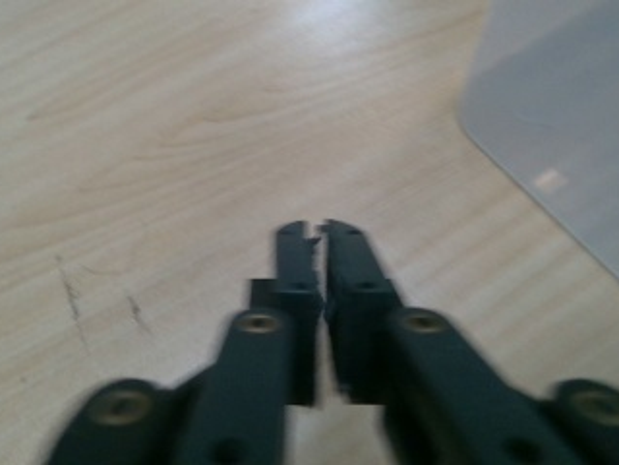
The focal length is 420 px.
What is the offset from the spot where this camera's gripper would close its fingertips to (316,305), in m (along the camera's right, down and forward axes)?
(0.001, 0.008, -0.031)

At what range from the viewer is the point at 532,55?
0.197 metres

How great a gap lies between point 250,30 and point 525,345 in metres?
0.186

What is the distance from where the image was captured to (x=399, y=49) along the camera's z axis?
0.663 ft

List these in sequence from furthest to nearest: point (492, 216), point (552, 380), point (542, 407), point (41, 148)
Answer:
point (41, 148)
point (492, 216)
point (552, 380)
point (542, 407)

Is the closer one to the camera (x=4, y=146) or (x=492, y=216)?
(x=492, y=216)

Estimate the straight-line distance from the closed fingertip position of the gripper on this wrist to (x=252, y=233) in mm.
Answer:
54

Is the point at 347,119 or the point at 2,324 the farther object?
the point at 347,119

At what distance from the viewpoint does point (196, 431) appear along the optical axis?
0.164ft

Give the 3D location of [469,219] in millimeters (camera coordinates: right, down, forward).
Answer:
(59, -5, 162)

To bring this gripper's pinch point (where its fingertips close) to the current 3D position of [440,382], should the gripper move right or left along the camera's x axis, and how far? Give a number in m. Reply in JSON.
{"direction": "right", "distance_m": 0.018}

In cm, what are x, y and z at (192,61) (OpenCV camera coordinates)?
(-5.9, -8.6, 20.5)

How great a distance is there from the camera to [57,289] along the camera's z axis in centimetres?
15.3

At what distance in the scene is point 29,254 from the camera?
16.0 centimetres

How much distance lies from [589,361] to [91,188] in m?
0.194

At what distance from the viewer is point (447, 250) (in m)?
0.157

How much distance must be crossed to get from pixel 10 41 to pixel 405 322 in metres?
0.263

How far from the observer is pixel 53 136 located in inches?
7.34

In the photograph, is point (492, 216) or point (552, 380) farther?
point (492, 216)

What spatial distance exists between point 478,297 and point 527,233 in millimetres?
32

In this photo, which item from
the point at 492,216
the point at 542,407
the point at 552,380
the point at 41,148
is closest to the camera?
the point at 542,407

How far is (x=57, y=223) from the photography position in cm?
16.6

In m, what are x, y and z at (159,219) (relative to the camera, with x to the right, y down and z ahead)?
(-0.061, -0.005, 0.166)

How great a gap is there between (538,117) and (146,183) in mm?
167

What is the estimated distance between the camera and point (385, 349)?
7.6cm

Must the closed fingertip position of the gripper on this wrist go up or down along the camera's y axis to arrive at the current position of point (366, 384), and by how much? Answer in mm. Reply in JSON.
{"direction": "down", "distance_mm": 23}

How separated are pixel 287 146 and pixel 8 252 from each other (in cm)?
12.4
